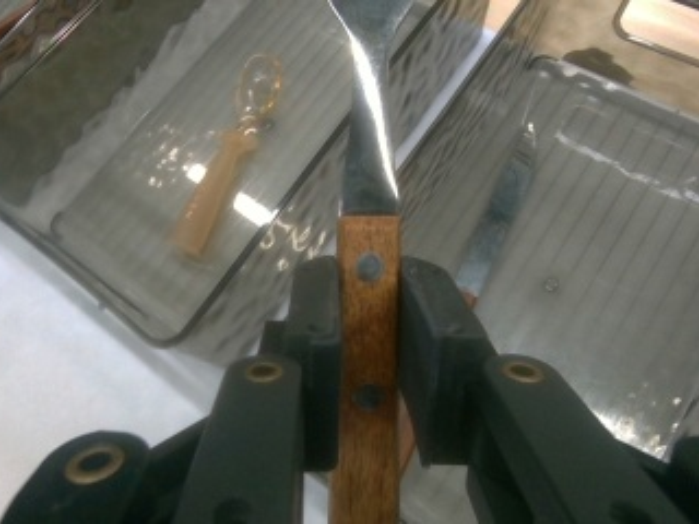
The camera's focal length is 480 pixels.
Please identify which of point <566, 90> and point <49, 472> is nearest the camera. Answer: point <49, 472>
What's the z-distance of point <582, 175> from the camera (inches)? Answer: 10.3in
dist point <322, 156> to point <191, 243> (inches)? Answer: 4.3in
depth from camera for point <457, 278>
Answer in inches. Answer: 9.7in
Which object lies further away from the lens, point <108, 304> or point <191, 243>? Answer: point <191, 243>
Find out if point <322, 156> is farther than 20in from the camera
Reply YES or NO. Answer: NO
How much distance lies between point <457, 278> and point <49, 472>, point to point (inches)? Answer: 8.4in
